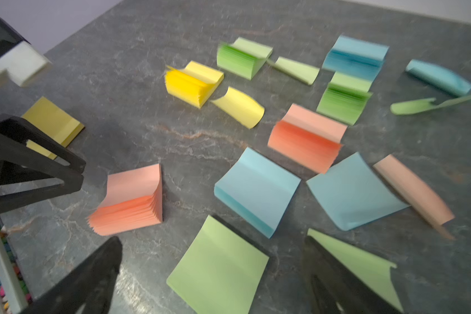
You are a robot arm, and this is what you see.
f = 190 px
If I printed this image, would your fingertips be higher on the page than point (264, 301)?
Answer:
Yes.
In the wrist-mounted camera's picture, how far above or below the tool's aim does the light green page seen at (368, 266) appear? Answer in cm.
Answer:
down by 10.2
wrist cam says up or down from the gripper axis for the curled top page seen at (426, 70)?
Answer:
up
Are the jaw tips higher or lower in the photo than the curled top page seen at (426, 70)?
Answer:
Lower.
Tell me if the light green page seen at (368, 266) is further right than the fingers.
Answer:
Yes.
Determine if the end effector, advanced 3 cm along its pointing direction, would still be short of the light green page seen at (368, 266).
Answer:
Yes.
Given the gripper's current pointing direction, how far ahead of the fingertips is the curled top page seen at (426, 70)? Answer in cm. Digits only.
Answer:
23.7
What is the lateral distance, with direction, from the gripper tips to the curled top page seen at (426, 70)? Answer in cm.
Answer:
right by 32.5
